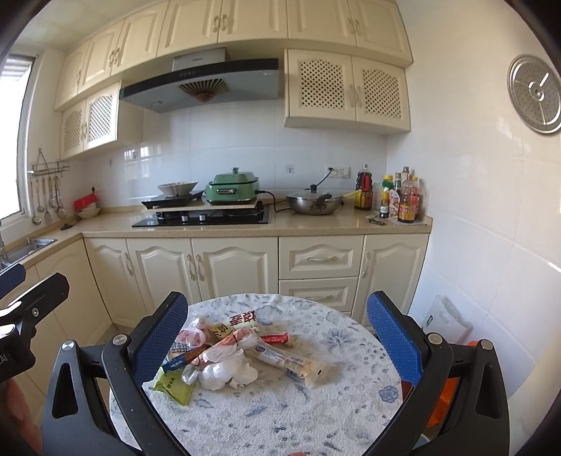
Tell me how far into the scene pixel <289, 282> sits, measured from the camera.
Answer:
100.3 centimetres
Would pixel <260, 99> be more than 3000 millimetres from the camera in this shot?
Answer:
No
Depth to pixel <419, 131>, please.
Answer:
93.1 centimetres
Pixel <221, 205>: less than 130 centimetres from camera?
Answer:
Yes
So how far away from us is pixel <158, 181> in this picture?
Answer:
140.4 centimetres
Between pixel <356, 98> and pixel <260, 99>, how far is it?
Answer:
62.8 centimetres
